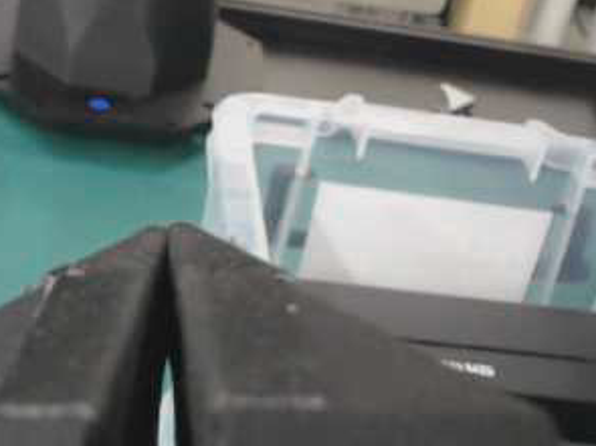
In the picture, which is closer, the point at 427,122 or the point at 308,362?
the point at 308,362

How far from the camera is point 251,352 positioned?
10.6cm

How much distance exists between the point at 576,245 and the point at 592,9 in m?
2.307

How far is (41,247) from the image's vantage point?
2.260 ft

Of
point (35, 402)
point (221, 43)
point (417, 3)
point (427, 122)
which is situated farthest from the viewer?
point (417, 3)

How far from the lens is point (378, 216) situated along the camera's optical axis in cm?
52.2

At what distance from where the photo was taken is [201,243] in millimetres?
146

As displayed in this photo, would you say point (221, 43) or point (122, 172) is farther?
point (221, 43)

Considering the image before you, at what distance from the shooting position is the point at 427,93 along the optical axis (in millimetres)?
932

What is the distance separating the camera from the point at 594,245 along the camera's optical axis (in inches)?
21.04

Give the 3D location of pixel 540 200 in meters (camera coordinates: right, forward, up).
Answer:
(0.094, 0.522, 0.009)

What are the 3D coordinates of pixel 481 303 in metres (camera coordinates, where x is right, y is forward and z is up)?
(0.068, 0.495, -0.030)

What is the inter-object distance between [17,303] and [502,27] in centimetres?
215.6

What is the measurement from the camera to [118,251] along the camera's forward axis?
14.4 cm

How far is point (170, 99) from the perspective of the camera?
0.768 m

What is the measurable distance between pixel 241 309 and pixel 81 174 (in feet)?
2.154

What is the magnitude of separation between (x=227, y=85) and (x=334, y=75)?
5.67 inches

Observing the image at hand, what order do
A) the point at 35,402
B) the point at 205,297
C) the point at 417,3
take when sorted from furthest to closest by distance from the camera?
the point at 417,3 → the point at 205,297 → the point at 35,402

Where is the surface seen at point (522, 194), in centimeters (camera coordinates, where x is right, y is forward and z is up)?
(8.7, 52.0, 1.1)

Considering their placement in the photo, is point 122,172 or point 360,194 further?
point 122,172

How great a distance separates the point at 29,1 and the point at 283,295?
65.2 centimetres

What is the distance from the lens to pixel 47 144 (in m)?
0.782

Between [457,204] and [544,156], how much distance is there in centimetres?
3.8
